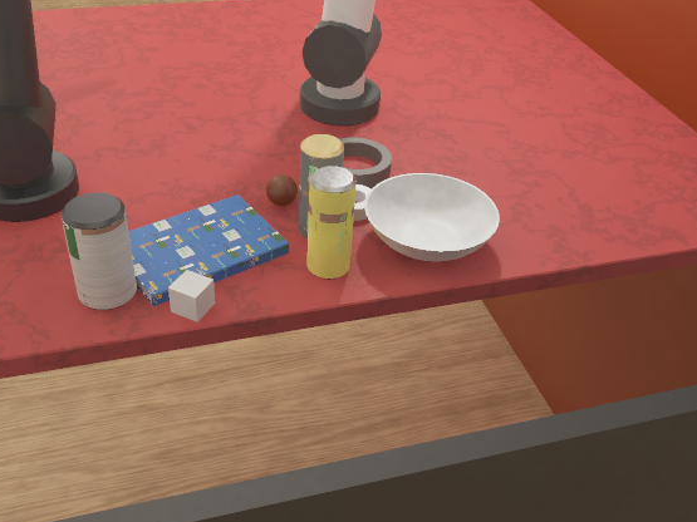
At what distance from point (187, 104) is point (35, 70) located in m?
0.353

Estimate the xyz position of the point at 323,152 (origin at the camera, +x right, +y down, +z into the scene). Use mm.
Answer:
(-30, -129, 915)

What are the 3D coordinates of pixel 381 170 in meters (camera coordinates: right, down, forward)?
(0.046, -0.129, 1.098)

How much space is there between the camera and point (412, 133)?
1.233 metres

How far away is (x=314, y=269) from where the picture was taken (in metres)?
0.934

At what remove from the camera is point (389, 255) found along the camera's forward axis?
3.235 ft

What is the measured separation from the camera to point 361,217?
1039mm

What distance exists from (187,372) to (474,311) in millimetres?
800

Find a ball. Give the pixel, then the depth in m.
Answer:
(281, 190), 1.028 m

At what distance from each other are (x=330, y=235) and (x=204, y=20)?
833 millimetres

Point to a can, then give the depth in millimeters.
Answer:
(330, 221), 882 millimeters

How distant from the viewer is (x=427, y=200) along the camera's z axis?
105.4 cm

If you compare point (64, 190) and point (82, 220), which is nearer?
point (82, 220)

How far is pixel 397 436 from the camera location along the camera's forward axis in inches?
71.59

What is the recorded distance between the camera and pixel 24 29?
0.887 meters

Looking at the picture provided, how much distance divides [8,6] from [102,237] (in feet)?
0.948

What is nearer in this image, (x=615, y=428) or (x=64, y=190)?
(x=615, y=428)

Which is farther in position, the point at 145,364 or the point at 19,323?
the point at 145,364

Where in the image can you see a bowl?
(431,216)

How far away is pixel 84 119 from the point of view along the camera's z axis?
1209 millimetres

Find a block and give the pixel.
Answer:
[191,295]
